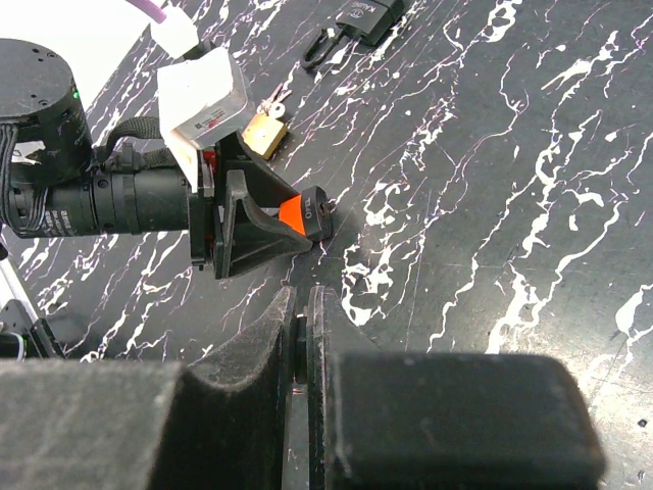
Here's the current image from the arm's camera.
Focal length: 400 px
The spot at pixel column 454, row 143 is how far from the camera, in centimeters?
32.6 centimeters.
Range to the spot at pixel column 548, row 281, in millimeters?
260 millimeters.
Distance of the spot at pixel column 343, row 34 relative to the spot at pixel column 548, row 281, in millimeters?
319 millimeters.
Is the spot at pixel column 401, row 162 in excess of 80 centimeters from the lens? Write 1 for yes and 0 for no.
0
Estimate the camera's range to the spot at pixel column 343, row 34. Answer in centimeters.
41.8 centimeters.
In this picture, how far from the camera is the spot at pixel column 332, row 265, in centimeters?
33.8 centimeters.
